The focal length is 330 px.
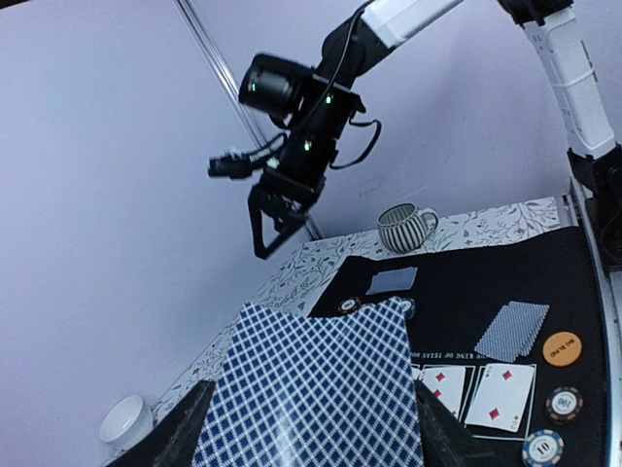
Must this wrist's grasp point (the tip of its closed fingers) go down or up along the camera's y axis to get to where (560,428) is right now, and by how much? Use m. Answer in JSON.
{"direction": "down", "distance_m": 0.141}

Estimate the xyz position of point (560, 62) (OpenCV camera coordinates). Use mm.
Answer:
(293, -194, 274)

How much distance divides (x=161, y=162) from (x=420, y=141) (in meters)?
0.593

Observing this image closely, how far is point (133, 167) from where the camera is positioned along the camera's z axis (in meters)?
0.651

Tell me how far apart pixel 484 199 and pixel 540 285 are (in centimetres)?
35.0

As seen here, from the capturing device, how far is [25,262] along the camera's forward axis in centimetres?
45.6

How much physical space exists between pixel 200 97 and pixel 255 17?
10.11 inches

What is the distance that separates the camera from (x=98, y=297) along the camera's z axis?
55.5 centimetres

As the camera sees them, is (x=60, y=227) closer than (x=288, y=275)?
Yes

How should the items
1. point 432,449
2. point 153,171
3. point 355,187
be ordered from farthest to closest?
1. point 355,187
2. point 153,171
3. point 432,449

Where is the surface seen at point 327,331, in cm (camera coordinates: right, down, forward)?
(0.6, 3.4, 10.8)

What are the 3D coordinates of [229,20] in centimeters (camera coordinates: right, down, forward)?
(-21.4, -56.6, 76.3)

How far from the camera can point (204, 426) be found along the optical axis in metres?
0.075

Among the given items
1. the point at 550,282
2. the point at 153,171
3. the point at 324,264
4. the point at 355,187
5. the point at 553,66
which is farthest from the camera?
the point at 355,187

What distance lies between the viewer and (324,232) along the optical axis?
3.320 ft

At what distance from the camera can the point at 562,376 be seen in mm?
261

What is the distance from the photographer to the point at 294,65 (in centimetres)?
33.0

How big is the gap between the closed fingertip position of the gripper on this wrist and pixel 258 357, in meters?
0.021

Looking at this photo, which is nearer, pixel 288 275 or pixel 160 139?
pixel 160 139

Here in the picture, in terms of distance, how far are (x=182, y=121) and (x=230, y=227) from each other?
297 mm

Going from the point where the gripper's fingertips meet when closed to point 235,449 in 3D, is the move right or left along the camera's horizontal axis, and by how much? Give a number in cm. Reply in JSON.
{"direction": "left", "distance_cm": 1.9}

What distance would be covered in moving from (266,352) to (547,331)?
386mm

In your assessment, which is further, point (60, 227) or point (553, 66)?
point (60, 227)

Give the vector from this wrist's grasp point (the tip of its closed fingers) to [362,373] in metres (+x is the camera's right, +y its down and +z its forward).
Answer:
(0.015, -0.010, -0.005)

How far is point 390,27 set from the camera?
0.942 feet

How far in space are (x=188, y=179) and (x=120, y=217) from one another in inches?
7.70

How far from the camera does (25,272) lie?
1.485 ft
